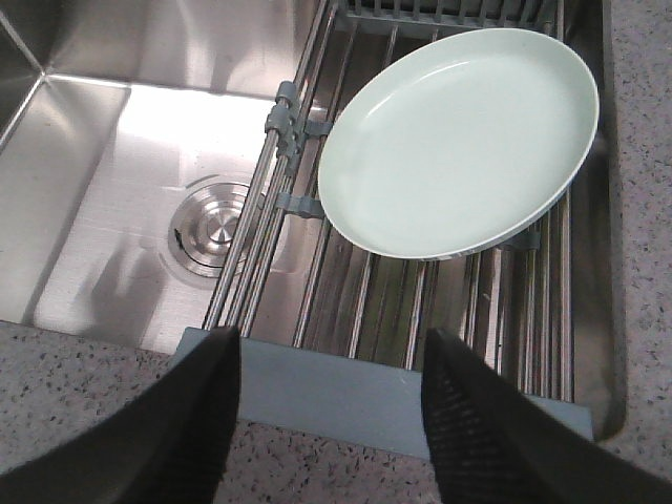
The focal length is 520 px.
Prompt: Is the plate at column 459, row 142 located more distant from the camera compared to the spot at pixel column 116, row 317? If it isn't there, say "absent".
Response: nope

